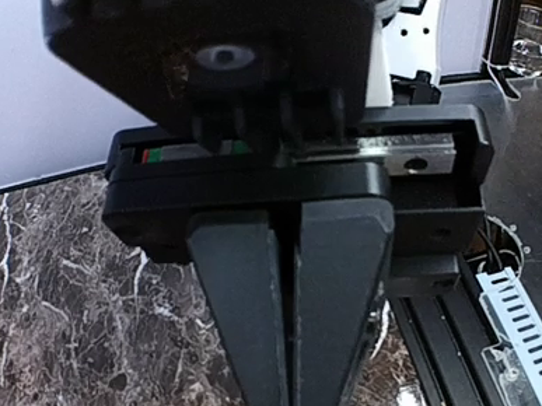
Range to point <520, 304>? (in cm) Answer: 38.4
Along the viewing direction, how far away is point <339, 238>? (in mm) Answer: 100
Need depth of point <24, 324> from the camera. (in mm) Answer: 416
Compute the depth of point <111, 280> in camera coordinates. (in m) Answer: 0.447
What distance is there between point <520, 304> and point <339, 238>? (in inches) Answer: 14.2
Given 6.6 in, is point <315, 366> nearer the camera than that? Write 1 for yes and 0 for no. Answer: 1
